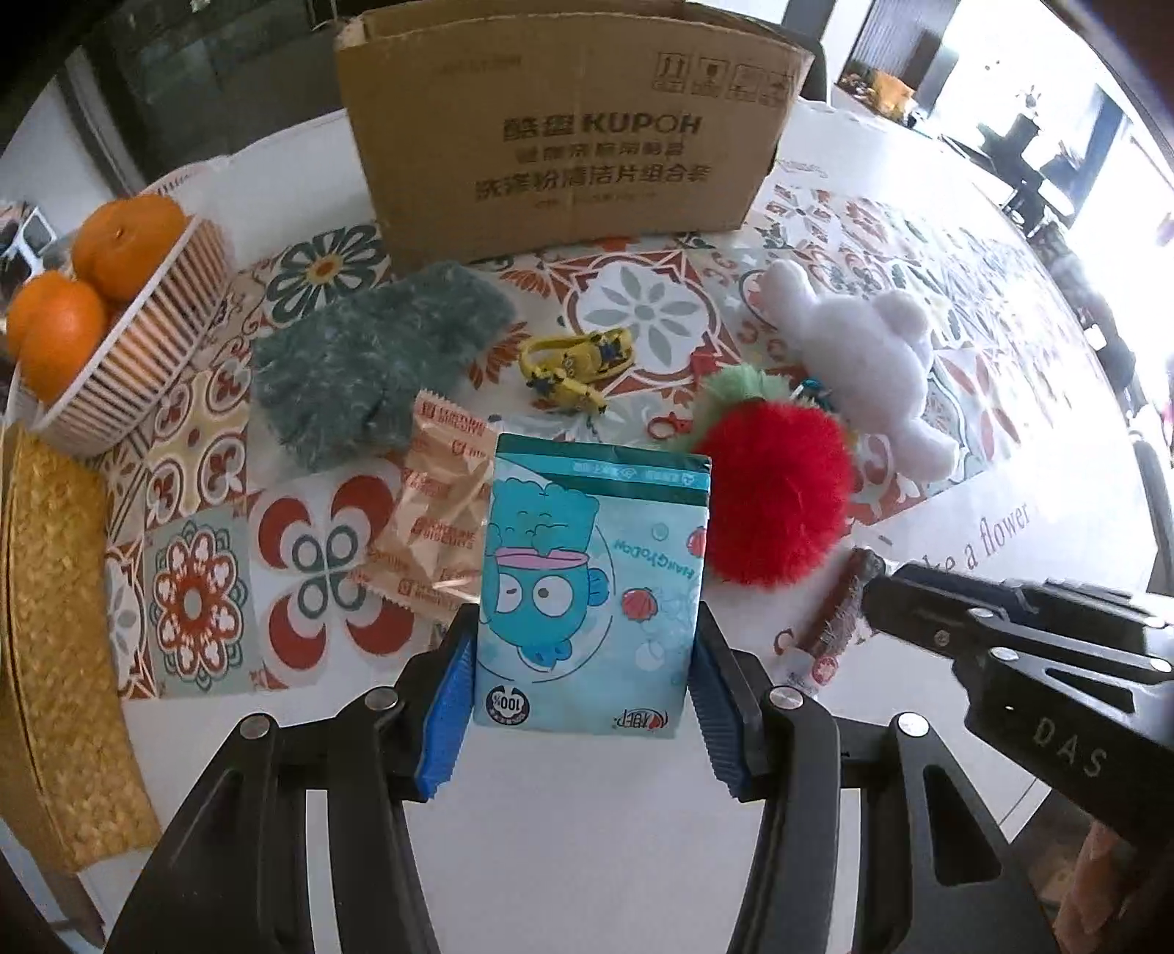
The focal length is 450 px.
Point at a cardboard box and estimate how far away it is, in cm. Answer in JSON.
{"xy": [573, 125], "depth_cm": 16.0}
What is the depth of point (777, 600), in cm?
19.2
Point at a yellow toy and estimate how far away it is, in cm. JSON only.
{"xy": [577, 364], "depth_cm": 20.0}
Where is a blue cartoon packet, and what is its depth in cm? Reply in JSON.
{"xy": [591, 595], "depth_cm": 10.0}
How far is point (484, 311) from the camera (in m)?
0.195
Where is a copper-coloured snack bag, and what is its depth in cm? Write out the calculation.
Position in the image: (434, 514)
Edge pixels: (411, 609), (473, 416)
Span in pixels = √((473 - 411)² + (609 - 416)²) = 203 px
Actual span ≈ 8.0 cm
Depth = focal length · actual span / span in pixels = 450 · 8.0 / 203 = 17.7 cm
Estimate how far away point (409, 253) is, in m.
0.209
